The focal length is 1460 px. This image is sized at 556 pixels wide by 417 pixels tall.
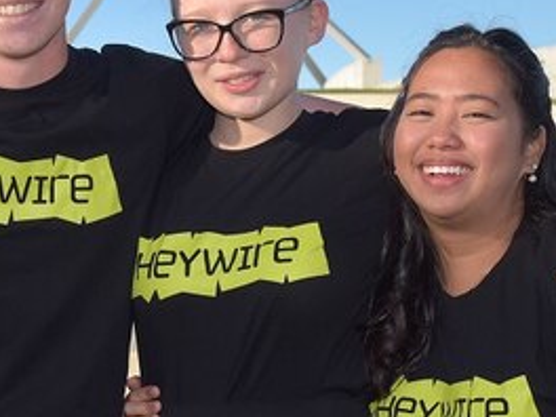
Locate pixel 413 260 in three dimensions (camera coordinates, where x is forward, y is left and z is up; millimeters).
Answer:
(2924, -261, -99)

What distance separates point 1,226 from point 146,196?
33 cm

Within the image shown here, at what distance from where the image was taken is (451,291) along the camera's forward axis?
2.93 metres

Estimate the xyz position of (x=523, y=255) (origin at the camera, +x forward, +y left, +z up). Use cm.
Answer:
(287, -46, -9)

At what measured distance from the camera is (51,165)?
9.52 feet

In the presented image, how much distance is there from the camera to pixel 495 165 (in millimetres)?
2861

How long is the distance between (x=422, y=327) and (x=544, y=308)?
235 mm

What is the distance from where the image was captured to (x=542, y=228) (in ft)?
9.48

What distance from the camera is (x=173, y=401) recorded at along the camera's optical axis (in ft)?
9.56

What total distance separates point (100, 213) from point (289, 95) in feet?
1.75

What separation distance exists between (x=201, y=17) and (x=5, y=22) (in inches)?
16.4

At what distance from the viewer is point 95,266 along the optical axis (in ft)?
9.41

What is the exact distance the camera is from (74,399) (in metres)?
2.77

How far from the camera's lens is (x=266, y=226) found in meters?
2.95

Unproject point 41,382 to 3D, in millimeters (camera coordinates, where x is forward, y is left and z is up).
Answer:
(2758, 448, -330)

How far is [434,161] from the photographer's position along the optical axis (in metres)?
2.86

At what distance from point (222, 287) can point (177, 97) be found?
0.49 meters

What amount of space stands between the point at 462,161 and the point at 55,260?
2.64ft
